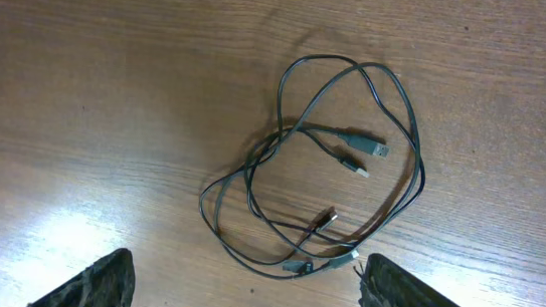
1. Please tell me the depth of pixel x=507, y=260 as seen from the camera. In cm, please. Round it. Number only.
32
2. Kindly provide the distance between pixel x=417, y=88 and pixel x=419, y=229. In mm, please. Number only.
138
